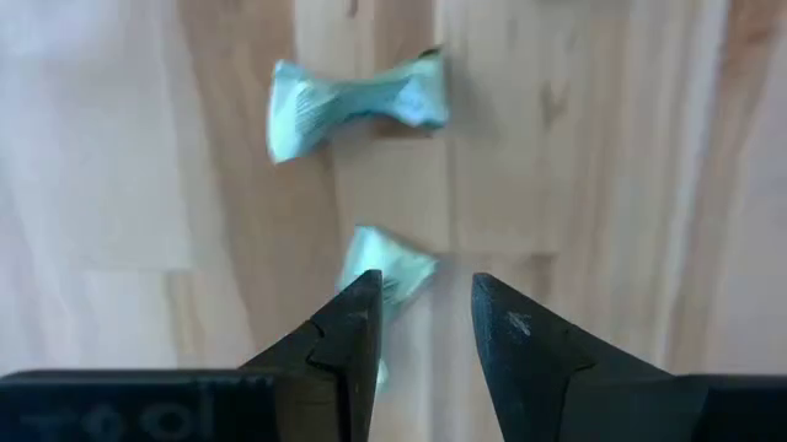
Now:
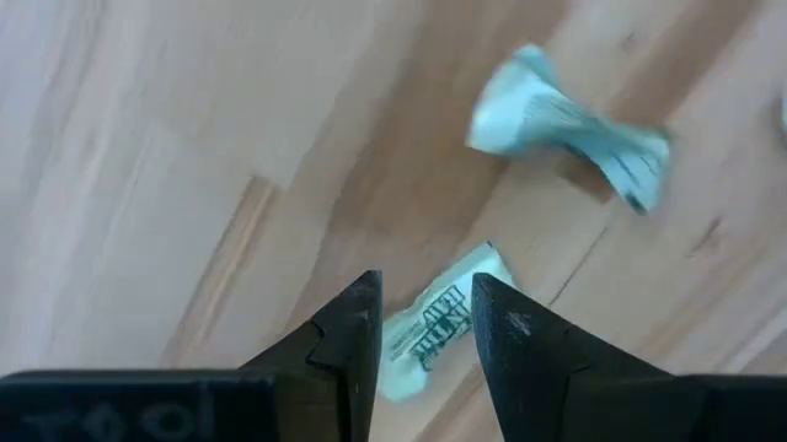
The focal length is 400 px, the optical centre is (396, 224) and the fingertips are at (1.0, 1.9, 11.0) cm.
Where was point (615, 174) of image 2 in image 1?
[406, 113]
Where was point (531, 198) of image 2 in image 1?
[368, 168]
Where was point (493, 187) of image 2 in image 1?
[333, 176]
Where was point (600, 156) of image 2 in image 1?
[384, 103]
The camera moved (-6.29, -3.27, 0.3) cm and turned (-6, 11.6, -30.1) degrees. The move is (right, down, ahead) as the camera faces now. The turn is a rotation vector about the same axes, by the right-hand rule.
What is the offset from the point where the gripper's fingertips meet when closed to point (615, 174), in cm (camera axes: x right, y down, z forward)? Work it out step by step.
In image 1: (406, 113)
Lens distortion: small
Corrected for the turn = (406, 113) rotated by (6, -11.6, 30.1) degrees = (395, 68)
Parallax in x = 395 - 615 = -220 px
Pixels from centre = 395 - 396 = -1 px
Depth = (focal length * move right - pixels from centre * move ahead) / parallax = (400 * (-6.29) - (-1) * 0.3) / (-220) = (-2516 - (-0.3)) / (-220) = -2515.7 / (-220) = 11.4 cm
Right of the camera = (x - centre x) * depth / focal length = (615 - 396) * 11.4 / 400 = 6.2 cm
Down from the camera = (y - centre y) * depth / focal length = (174 - 224) * 11.4 / 400 = -1.4 cm
Offset = (right, down, depth) - fingertips = (6.2, -1.4, 11.4) - (1.0, 1.9, 11.0) = (5.2, -3.3, 0.4) cm
Between the fingers? no
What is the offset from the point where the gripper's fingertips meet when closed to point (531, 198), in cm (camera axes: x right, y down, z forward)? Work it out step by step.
In image 1: (368, 168)
Lens distortion: small
Corrected for the turn = (368, 168) rotated by (6, -11.6, 30.1) degrees = (332, 96)
Parallax in x = 332 - 531 = -199 px
Pixels from centre = 332 - 396 = -64 px
Depth = (focal length * move right - pixels from centre * move ahead) / parallax = (400 * (-6.29) - (-64) * 0.3) / (-199) = (-2516 - (-19.2)) / (-199) = -2496.8 / (-199) = 12.5 cm
Right of the camera = (x - centre x) * depth / focal length = (531 - 396) * 12.5 / 400 = 4.2 cm
Down from the camera = (y - centre y) * depth / focal length = (198 - 224) * 12.5 / 400 = -0.8 cm
Offset = (right, down, depth) - fingertips = (4.2, -0.8, 12.5) - (1.0, 1.9, 11.0) = (3.2, -2.7, 1.5) cm
Between the fingers? no
